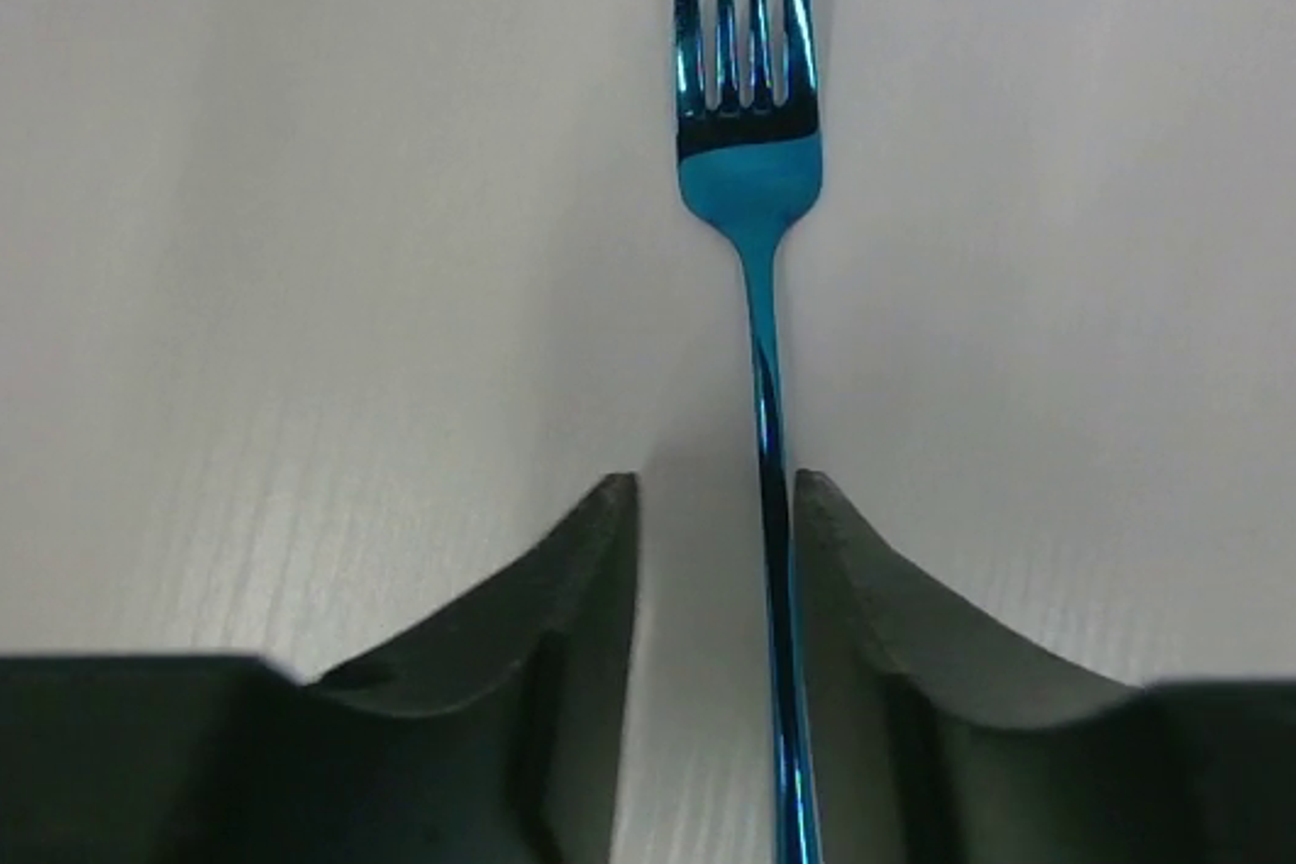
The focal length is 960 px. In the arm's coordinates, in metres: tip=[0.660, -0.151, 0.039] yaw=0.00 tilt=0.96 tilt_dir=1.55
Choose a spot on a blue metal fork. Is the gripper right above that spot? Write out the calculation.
Blue metal fork: at (750, 176)
Spot straight below the gripper: (712, 495)
Error right in the picture ~ 0.007 m
Error up in the picture ~ 0.052 m
Picture right, in the arm's axes = (cos(yaw), sin(yaw)) = (cos(0.00), sin(0.00)) = (1.000, 0.000)
Picture up, in the arm's axes = (-sin(yaw), cos(yaw)) = (0.000, 1.000)
Move = error right * picture right + error up * picture up = 0.007 * (1.000, 0.000) + 0.052 * (0.000, 1.000) = (0.007, 0.052) m
Target = tip + move = (0.660, -0.151) + (0.007, 0.052) = (0.667, -0.099) m
Length of the move = sqrt(0.007**2 + 0.052**2) = 0.052 m
Lined up (within 0.02 m)? 0.052 >= 0.02, so no
